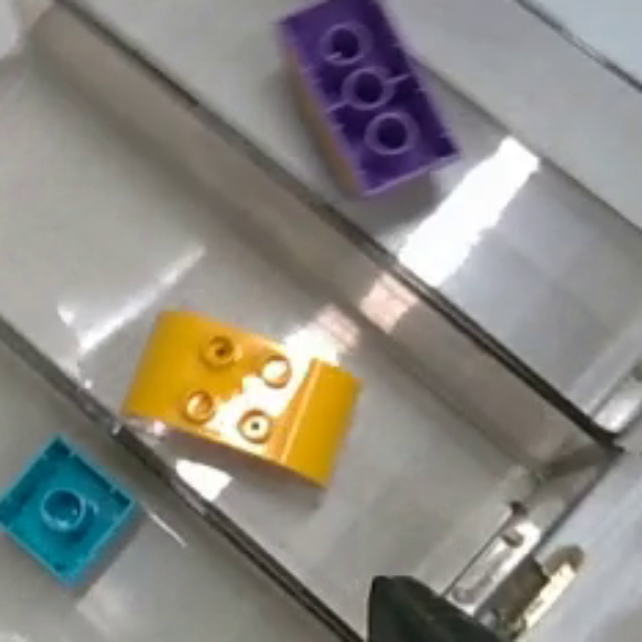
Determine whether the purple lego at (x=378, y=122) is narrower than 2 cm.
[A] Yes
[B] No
B

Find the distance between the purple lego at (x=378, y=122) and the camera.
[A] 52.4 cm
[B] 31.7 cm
B

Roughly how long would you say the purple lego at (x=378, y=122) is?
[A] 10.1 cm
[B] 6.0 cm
B

